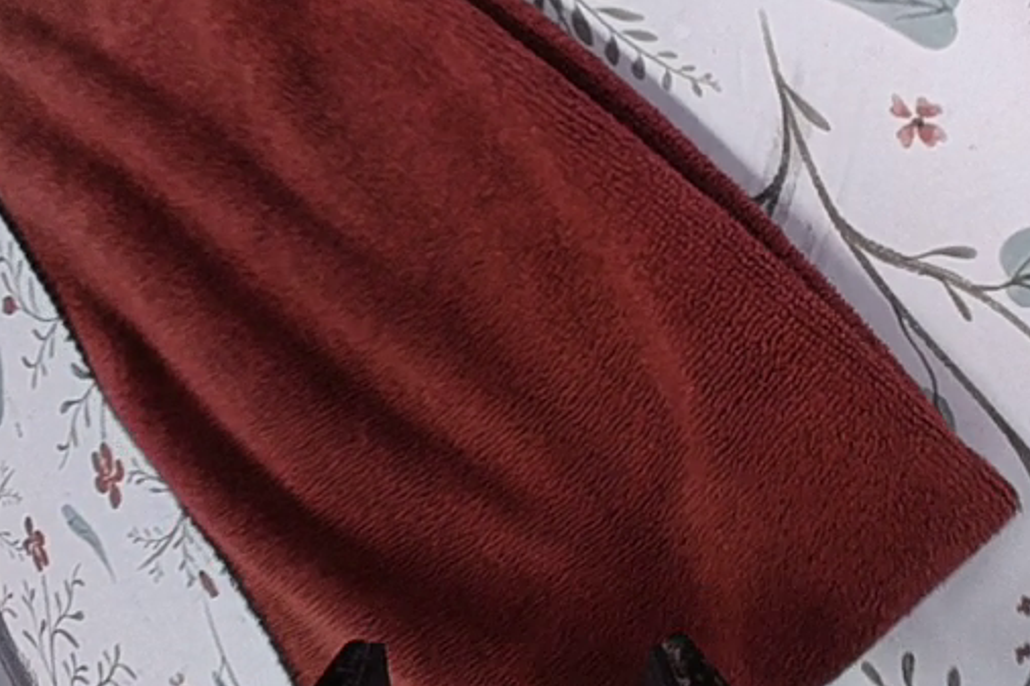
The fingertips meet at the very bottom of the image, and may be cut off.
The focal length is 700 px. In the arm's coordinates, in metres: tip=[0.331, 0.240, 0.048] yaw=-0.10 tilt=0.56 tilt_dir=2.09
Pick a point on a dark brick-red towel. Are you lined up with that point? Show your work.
Dark brick-red towel: pixel (505, 404)
Going straight down, the gripper lands at: (573, 590)
Offset right in the picture ≈ -0.012 m
Offset up in the picture ≈ 0.036 m
Picture right, in the arm's axes = (cos(yaw), sin(yaw)) = (cos(-0.10), sin(-0.10)) = (0.995, -0.100)
Picture up, in the arm's axes = (-sin(yaw), cos(yaw)) = (0.100, 0.995)
Move = offset right · picture right + offset up · picture up = -0.012 · (0.995, -0.100) + 0.036 · (0.100, 0.995) = (-0.008, 0.037) m
Target = tip + move = (0.331, 0.240) + (-0.008, 0.037) = (0.323, 0.277) m
Length of the move = √((-0.008)² + 0.037²) = 0.038 m
Lined up (within 0.02 m)? 0.038 ≥ 0.02, so no
